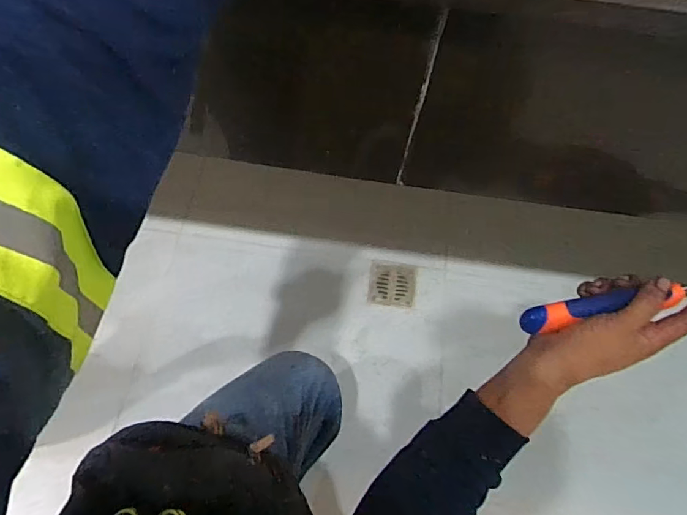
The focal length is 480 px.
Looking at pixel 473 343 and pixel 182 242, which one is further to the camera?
pixel 182 242

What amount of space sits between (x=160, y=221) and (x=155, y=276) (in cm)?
16.6

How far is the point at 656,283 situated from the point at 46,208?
461 mm

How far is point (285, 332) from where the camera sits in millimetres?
1000

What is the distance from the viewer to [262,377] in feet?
2.239

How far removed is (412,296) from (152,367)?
57.6 centimetres

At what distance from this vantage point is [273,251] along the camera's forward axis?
41.12 inches

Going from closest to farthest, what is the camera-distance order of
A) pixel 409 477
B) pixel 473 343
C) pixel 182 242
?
pixel 409 477 < pixel 473 343 < pixel 182 242

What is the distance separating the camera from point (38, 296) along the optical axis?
0.569 feet

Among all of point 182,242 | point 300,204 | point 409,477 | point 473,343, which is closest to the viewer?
point 409,477

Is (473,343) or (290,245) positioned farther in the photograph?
(290,245)

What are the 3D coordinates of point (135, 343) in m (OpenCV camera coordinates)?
(-0.427, 0.177, 0.976)

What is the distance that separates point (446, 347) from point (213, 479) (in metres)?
0.615

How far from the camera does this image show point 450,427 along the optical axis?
47.3 cm

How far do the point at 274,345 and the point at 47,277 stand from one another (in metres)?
0.833

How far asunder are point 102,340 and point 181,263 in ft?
0.709

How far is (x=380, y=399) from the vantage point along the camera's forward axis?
943 mm

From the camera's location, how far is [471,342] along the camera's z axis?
3.055 ft

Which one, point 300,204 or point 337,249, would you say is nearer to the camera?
point 337,249

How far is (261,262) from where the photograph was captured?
102.8 cm

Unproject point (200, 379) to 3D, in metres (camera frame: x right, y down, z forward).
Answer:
(-0.293, 0.250, 0.974)

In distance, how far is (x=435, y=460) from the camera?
0.476m

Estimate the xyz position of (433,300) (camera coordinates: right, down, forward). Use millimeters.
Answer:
(202, 96, 1063)
